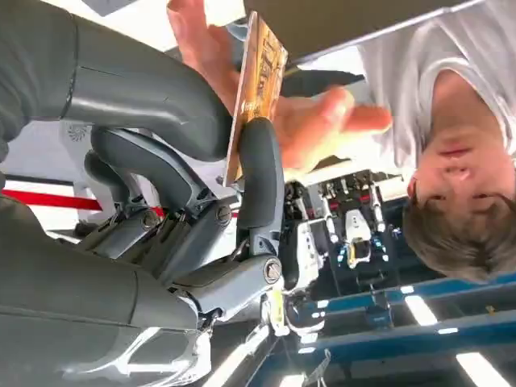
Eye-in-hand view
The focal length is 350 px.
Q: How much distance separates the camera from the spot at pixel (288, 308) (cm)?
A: Roughly 206.0 cm.
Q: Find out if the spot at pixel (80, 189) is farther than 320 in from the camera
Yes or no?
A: no
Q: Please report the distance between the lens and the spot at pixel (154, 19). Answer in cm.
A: 52.3 cm from the camera.
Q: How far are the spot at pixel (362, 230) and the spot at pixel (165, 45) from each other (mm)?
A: My estimate is 3727 mm.
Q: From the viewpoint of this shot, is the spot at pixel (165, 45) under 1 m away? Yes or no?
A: yes
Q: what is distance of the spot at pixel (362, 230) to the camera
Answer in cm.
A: That's 400.6 cm.
